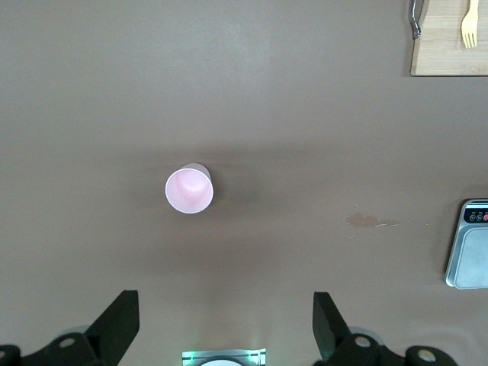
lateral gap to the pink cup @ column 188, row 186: Left 3.8 in.
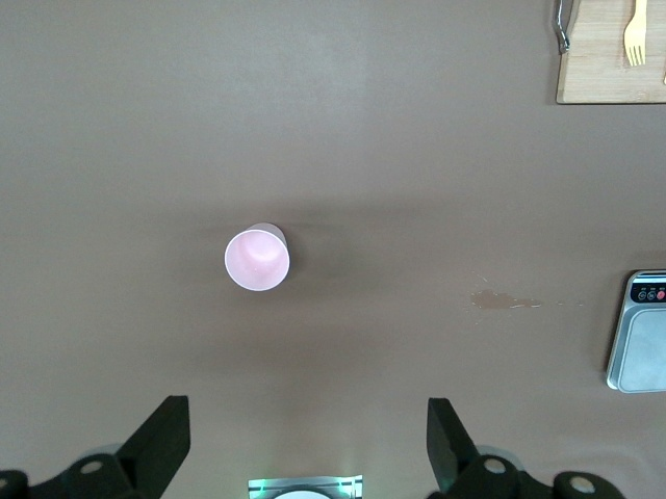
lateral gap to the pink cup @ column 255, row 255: Left 3.9 in.
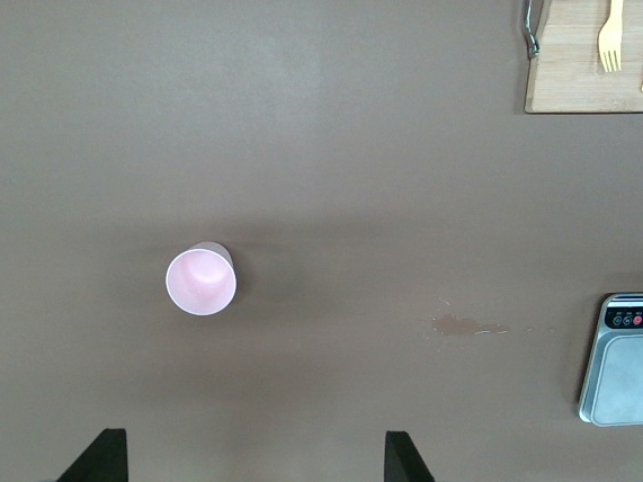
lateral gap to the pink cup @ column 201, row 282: Left 3.8 in.
